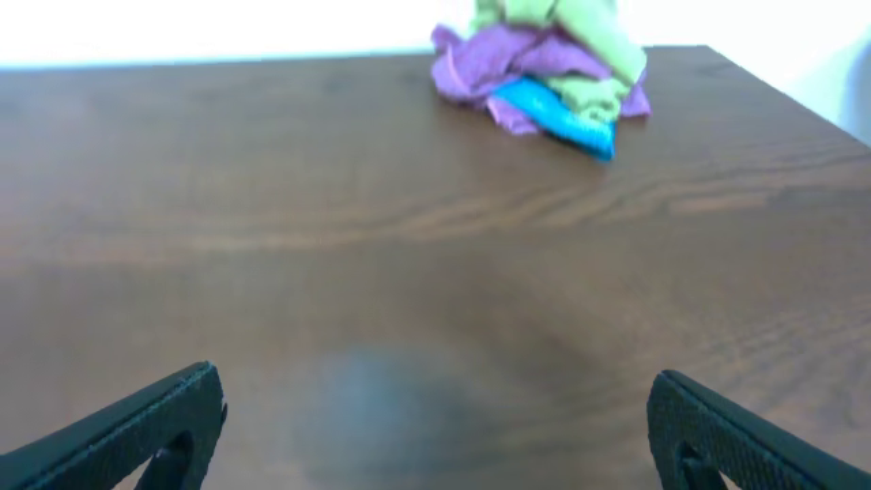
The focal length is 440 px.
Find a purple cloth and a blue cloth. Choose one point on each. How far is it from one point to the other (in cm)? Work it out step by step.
Purple cloth: pixel (506, 52), depth ~ 42.3 cm
Blue cloth: pixel (536, 101), depth ~ 42.6 cm
Gap in the image plane ~ 5.5 cm
Depth gap = 42.6 - 42.3 = 0.3 cm
Total distance = sqrt(gap in the image plane**2 + depth gap**2) = sqrt(5.5**2 + 0.3**2) = 5.5 cm
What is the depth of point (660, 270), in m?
0.319
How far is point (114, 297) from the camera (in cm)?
28.3
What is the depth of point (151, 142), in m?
0.409
